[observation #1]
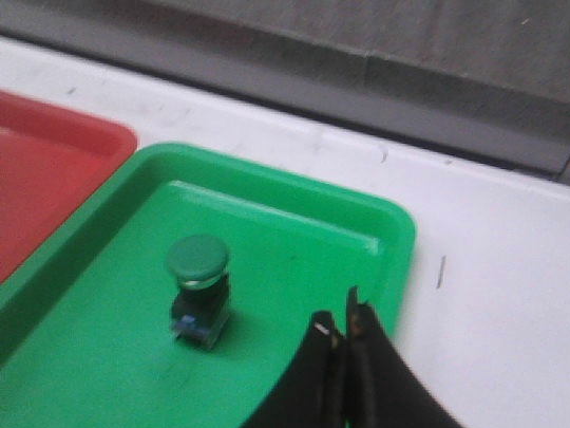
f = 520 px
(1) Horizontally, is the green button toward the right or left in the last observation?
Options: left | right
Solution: left
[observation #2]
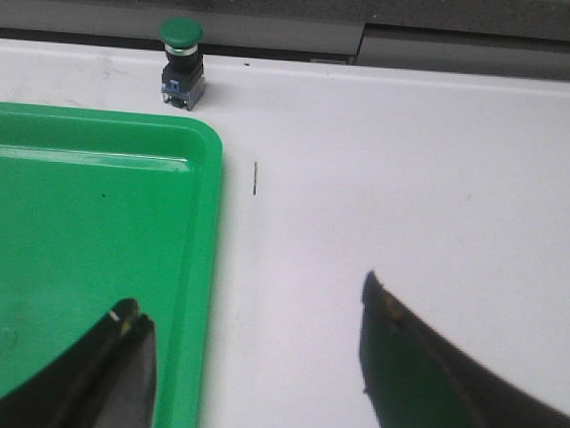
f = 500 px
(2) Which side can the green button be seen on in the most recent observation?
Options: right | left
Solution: left
